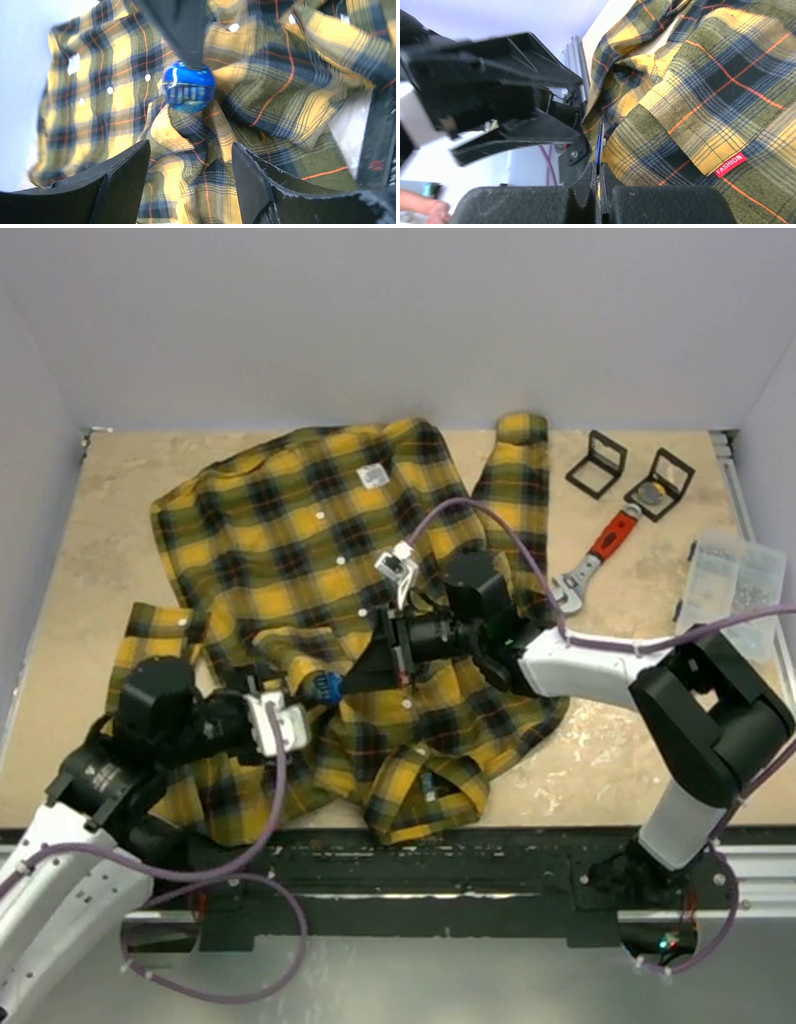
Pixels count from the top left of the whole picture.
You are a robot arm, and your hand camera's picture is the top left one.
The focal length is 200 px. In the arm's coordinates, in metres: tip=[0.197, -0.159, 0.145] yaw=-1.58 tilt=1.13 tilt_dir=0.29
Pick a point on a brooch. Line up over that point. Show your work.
Brooch: at (189, 87)
Where the gripper would land: (227, 148)
Gap right in the image ≈ -0.003 m
Gap up in the image ≈ 0.046 m
Image right, in the arm's axes = (cos(yaw), sin(yaw)) = (cos(-1.58), sin(-1.58)) = (-0.009, -1.000)
Image up, in the arm's axes = (-sin(yaw), cos(yaw)) = (1.000, -0.009)
Move = gap right × image right + gap up × image up = -0.003 × (-0.009, -1.000) + 0.046 × (1.000, -0.009) = (0.046, 0.003) m
Target = tip + move = (0.197, -0.159) + (0.046, 0.003) = (0.243, -0.156) m
Length of the move = √(0.046² + 0.003²) = 0.046 m
Lined up before the move (within 0.02 m)? 0.046 ≥ 0.02, so no
